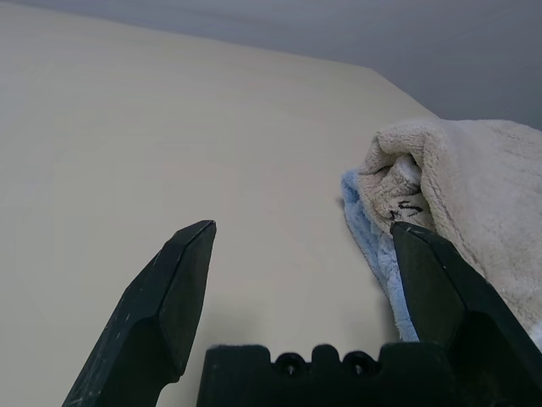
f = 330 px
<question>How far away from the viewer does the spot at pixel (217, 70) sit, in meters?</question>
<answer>I'd say 0.659 meters.</answer>
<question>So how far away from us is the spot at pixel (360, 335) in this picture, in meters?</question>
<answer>Its depth is about 0.189 meters.</answer>
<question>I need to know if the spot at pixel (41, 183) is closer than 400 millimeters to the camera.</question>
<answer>yes</answer>
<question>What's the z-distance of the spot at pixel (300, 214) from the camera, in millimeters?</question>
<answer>Depth: 280 millimeters.</answer>
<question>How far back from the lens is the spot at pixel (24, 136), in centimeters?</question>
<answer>30.3 centimeters from the camera.</answer>
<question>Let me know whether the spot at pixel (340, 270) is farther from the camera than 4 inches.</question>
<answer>yes</answer>
